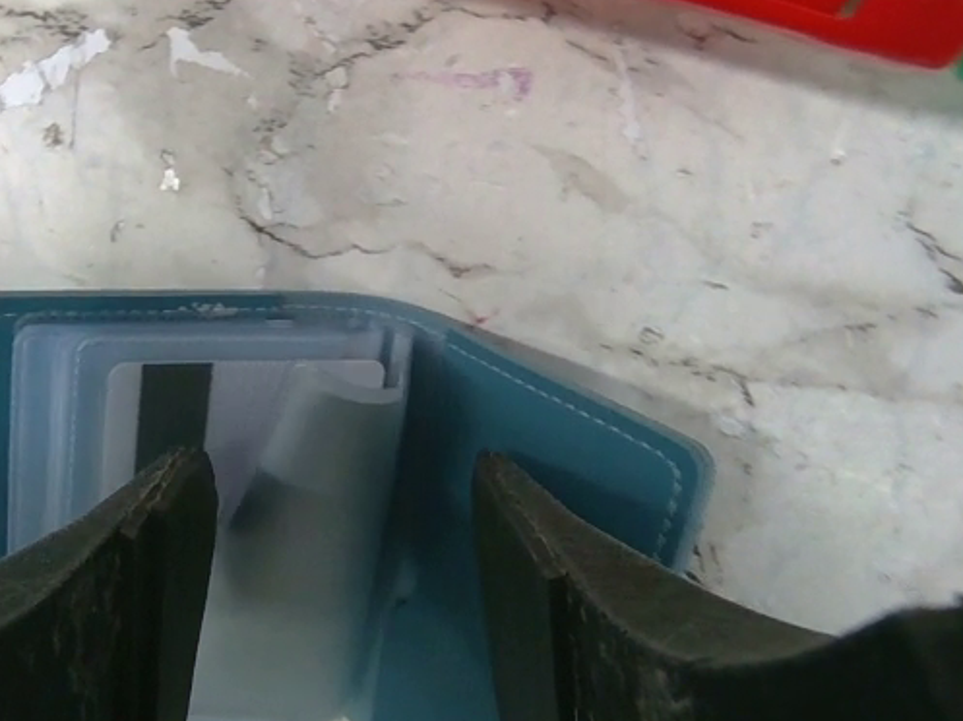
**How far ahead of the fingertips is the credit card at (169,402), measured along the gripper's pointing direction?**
1.2cm.

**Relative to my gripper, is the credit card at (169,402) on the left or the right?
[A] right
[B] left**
B

